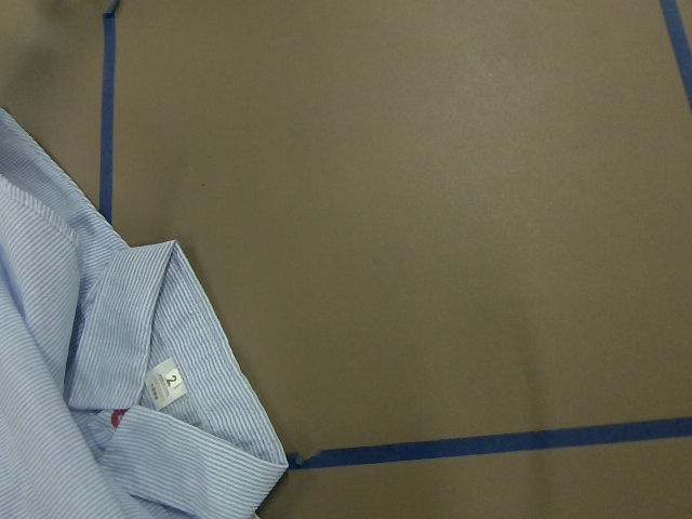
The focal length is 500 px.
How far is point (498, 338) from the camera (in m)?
0.294
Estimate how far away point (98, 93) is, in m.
0.381
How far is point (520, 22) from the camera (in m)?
0.340
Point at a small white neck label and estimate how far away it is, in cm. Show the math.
Location: (164, 383)
Edge pixels: (155, 366), (172, 400)
Size in the image = √((172 − 155)² + (400 − 366)²) = 38 px
Physical size ≈ 2.5 cm
Depth = focal length × physical size ÷ size in the image = 500 × 2.5 ÷ 38 = 32.9 cm
